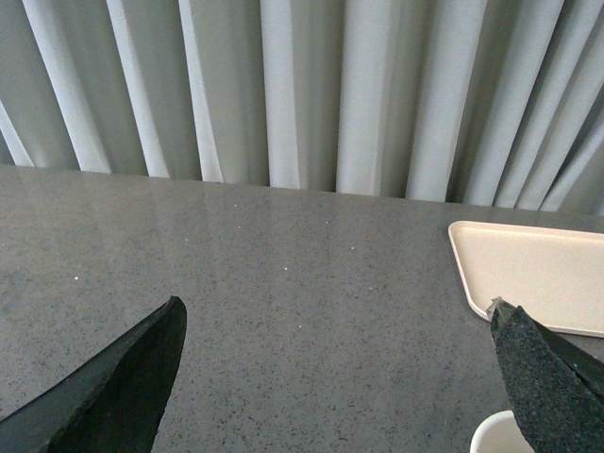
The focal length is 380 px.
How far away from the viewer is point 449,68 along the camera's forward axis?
1.779ft

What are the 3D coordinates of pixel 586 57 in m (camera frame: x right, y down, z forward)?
(0.385, -0.236, 0.503)

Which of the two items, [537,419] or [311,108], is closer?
[537,419]

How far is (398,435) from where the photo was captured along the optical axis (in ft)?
1.020

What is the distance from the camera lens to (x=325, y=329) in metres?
0.410

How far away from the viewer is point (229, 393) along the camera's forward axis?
0.341 metres

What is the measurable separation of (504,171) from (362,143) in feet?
0.812

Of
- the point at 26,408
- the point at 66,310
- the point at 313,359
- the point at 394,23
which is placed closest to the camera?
the point at 26,408

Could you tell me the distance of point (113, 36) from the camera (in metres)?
0.638

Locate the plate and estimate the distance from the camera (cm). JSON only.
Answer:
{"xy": [538, 274], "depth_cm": 50.2}

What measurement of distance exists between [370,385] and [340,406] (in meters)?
0.037

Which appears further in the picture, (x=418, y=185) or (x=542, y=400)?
(x=418, y=185)

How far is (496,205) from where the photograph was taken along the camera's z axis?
0.679 meters

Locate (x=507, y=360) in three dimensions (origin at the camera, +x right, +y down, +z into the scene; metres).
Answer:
(0.051, 0.031, 0.092)

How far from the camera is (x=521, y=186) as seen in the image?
640 millimetres

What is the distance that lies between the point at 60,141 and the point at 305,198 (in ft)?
1.751

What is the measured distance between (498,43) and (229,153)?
1.540 ft

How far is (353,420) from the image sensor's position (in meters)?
0.322
